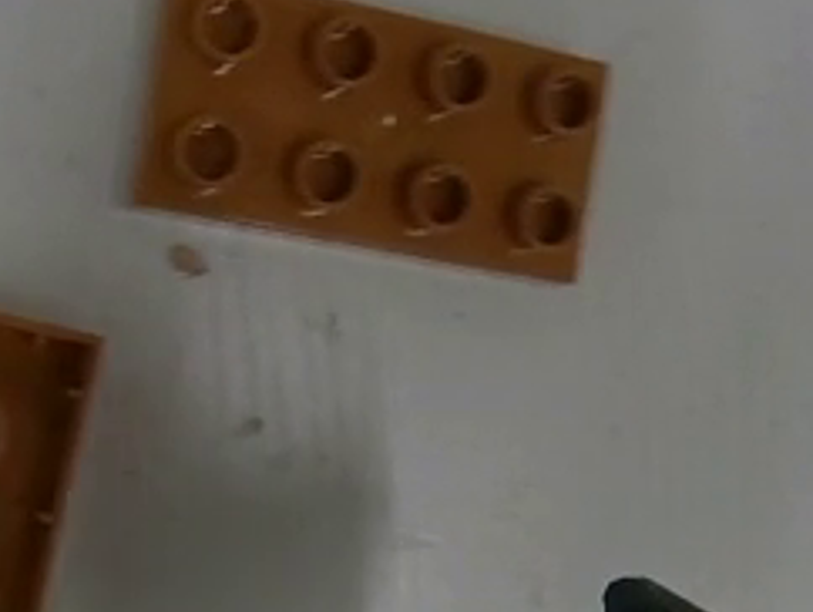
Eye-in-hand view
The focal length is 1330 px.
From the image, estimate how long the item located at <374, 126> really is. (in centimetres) 6.3 cm
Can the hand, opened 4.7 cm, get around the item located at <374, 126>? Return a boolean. true
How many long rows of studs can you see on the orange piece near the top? Two rows
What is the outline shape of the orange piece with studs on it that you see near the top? A rectangle
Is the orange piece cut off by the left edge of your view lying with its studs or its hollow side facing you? It is lying with its hollow side facing me.
